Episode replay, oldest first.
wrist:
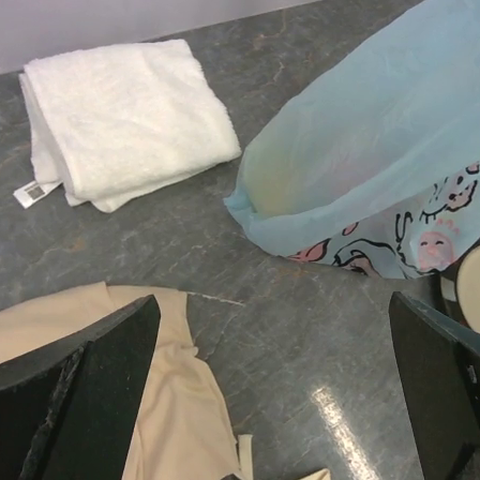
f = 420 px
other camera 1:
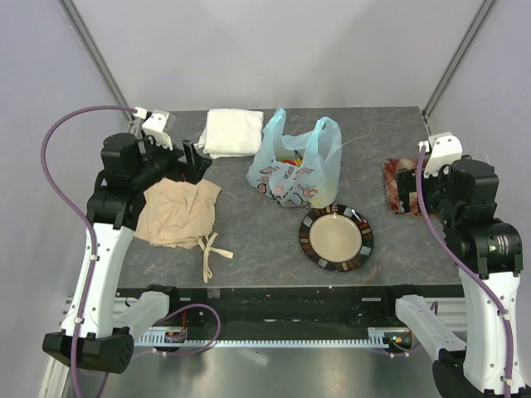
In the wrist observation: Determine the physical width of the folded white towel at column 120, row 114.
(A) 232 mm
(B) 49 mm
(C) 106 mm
(A)
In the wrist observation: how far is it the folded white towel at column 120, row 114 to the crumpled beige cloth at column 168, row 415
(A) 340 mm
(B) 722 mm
(A)
